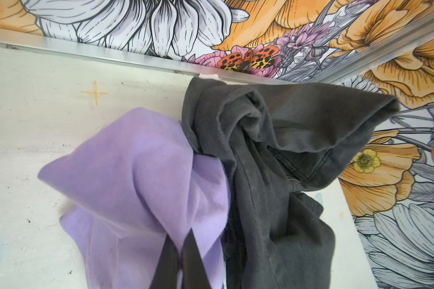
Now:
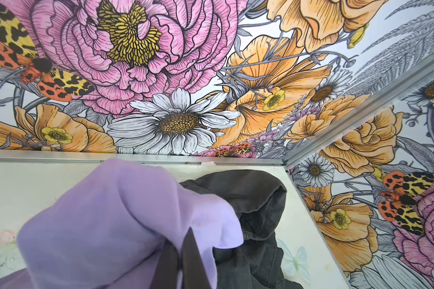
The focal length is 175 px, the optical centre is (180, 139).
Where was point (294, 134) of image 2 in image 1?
[347, 38]
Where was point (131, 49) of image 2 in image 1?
out of view
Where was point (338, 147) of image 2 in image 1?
[400, 65]
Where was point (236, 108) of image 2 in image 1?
out of view
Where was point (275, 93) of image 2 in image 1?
out of view
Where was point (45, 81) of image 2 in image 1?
out of view
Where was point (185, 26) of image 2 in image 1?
out of view
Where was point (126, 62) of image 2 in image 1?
out of view
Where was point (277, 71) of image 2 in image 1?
out of view
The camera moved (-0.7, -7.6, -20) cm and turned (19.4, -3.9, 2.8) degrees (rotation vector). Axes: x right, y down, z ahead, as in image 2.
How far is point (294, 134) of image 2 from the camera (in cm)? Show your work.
Same point in image 1: (347, 38)
Lens distortion: small, but non-square pixels can throw off triangulation
Depth by eye ≈ 62.6 cm
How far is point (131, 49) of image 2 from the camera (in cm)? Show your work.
Same point in image 1: out of view, so can't triangulate
Depth by eye ≈ 29.4 cm
